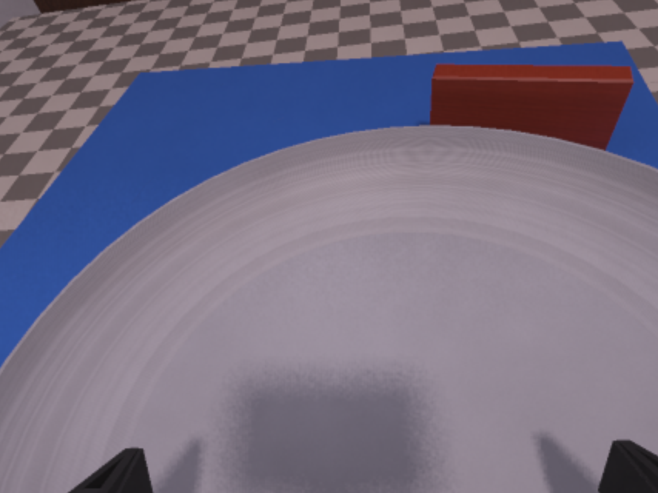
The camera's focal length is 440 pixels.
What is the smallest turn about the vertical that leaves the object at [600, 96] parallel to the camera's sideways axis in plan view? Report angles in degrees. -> 17
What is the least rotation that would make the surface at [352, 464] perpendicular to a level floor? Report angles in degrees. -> 90
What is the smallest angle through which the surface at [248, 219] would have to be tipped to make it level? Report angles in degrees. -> 37
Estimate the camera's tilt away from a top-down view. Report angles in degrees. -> 43
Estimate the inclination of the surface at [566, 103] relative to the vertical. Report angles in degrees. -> 0
